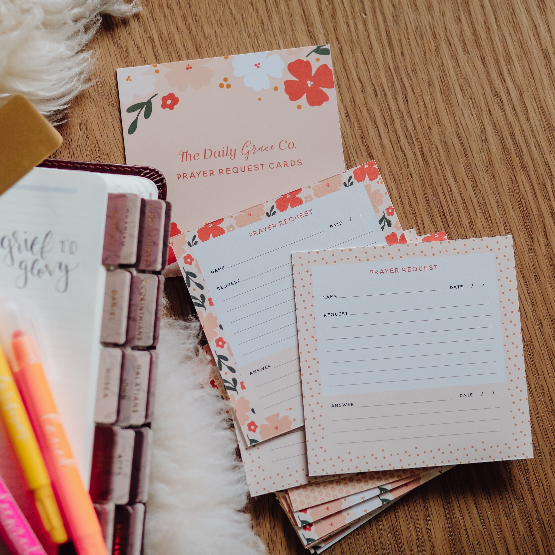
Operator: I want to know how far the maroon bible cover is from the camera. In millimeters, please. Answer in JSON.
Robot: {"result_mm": 268}
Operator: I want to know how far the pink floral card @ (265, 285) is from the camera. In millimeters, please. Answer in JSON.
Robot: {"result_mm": 308}
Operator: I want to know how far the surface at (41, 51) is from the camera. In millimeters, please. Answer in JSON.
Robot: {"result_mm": 302}
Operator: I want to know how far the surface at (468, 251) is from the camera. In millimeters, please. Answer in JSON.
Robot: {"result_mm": 307}
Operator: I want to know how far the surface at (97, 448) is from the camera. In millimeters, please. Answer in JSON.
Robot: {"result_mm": 246}
